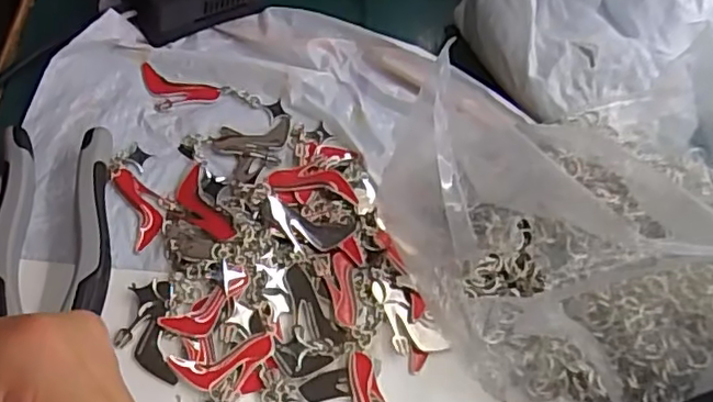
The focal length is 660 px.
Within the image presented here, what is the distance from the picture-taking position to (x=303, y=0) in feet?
1.316

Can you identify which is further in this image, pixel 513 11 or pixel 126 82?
pixel 513 11

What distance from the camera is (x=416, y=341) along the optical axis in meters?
0.316

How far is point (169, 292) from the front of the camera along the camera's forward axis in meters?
0.290

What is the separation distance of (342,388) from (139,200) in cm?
13.2

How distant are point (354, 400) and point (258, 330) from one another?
5.2 cm

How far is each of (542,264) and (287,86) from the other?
157mm

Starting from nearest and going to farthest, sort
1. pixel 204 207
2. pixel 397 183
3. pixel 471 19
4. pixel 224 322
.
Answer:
1. pixel 224 322
2. pixel 204 207
3. pixel 397 183
4. pixel 471 19

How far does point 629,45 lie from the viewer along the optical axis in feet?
1.292

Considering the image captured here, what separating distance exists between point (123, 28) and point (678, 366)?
1.039 ft

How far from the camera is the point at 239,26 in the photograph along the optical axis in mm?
389

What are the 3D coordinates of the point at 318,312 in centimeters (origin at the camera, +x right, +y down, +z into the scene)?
(-1.9, 5.2, 30.9)

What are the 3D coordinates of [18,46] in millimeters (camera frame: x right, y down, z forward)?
(-190, -88, 342)

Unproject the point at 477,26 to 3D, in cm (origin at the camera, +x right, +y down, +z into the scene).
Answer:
(6.5, -10.1, 41.1)

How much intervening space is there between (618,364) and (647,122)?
13.2 cm

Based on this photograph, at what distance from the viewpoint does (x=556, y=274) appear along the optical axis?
33.9 centimetres

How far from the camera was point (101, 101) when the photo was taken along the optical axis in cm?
33.5

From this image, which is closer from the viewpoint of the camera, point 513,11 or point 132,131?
point 132,131

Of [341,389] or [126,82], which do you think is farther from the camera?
[126,82]

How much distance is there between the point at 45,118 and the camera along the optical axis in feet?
1.045

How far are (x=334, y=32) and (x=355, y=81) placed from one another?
3.3cm

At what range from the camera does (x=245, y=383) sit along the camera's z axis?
28.1 centimetres

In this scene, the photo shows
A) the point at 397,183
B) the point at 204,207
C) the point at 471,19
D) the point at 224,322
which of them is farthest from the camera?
the point at 471,19
